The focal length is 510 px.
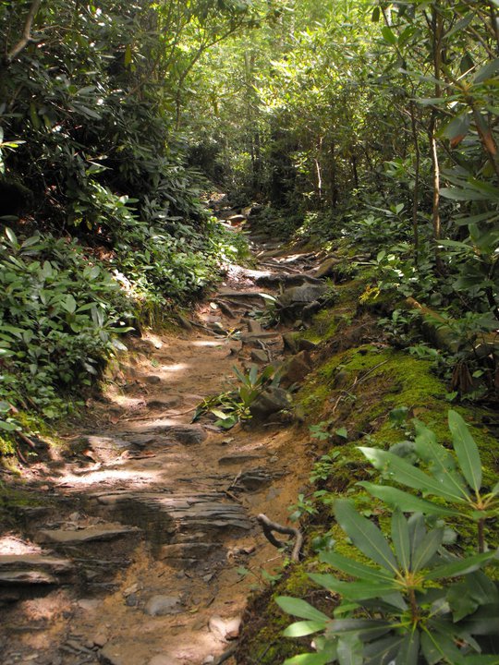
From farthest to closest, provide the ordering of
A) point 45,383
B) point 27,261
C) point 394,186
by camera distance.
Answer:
point 394,186
point 27,261
point 45,383

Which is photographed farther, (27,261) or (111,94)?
(111,94)

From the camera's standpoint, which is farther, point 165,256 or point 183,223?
point 183,223

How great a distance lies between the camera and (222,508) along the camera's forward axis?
131 inches

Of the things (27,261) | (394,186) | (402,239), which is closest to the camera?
(27,261)

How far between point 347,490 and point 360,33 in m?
10.6

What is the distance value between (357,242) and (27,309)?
6.87 m

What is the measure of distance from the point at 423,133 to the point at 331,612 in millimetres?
8380

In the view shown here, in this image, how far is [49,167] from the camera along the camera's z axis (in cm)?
694

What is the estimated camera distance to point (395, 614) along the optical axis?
1105mm

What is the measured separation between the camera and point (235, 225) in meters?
18.2

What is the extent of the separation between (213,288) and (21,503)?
6.51 m

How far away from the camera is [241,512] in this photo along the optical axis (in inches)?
130

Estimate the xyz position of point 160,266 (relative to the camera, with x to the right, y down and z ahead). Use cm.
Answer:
(-135, -100, 780)

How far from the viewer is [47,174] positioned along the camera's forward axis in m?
6.97

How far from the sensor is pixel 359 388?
12.7 ft

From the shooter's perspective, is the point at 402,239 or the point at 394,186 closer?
the point at 402,239

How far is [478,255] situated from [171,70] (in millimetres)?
8258

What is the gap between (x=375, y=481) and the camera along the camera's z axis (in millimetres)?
2441

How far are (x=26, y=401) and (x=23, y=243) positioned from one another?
232cm

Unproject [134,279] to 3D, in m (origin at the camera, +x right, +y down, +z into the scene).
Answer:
(-1.64, -0.76, 7.34)

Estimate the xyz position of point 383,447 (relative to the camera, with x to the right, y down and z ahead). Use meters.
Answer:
(0.70, 0.60, 2.69)

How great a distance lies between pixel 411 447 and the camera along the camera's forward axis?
2000mm
